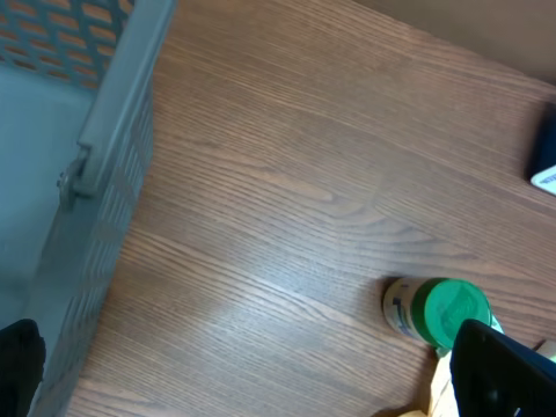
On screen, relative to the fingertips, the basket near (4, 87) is higher.
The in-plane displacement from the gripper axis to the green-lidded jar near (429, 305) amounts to 15.6 centimetres right and 12.2 centimetres down.
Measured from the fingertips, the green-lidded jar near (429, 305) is 25.3 centimetres away.
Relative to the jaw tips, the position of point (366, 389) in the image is lower.
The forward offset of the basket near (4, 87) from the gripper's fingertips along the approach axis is 36.9 centimetres.
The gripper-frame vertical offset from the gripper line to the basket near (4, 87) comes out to 1.0 centimetres up.
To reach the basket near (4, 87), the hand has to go left.
